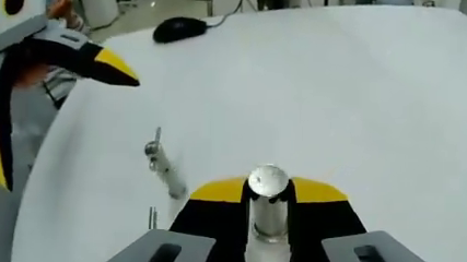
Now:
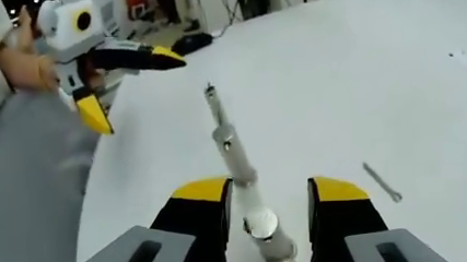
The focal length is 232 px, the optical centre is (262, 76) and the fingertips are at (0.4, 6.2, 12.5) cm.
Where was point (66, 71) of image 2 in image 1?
out of view
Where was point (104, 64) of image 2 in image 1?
[43, 58]
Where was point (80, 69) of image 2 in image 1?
[6, 67]
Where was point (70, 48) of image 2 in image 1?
out of view
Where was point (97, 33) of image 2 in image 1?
[36, 17]
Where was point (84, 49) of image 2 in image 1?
[16, 38]
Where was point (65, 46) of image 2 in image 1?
out of view
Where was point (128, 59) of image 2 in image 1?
[68, 59]
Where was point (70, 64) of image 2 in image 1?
out of view
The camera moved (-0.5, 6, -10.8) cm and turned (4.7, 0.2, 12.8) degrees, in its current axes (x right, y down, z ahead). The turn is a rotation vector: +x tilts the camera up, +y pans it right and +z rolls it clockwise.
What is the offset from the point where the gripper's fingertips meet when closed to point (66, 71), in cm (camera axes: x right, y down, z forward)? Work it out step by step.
In image 1: out of view, so can't triangulate
Depth ≈ 19.6 cm
Right of the camera ≈ -22.6 cm
Down from the camera ≈ -0.6 cm
From the fingertips = (right, down, depth) − fingertips = (-22.6, -0.6, 19.6) − (0.4, 6.2, 12.5) = (-23.0, -6.8, 7.1) cm
Would the fingertips close on that exact spot? no
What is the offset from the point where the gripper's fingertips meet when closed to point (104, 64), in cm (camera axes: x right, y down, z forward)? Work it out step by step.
In image 1: (43, 58)
Lens distortion: too large to triangulate
Depth ≈ 25.2 cm
Right of the camera ≈ -20.7 cm
Down from the camera ≈ -1.6 cm
From the fingertips = (right, down, depth) − fingertips = (-20.7, -1.6, 25.2) − (0.4, 6.2, 12.5) = (-21.1, -7.8, 12.7) cm
Would the fingertips close on that exact spot? no
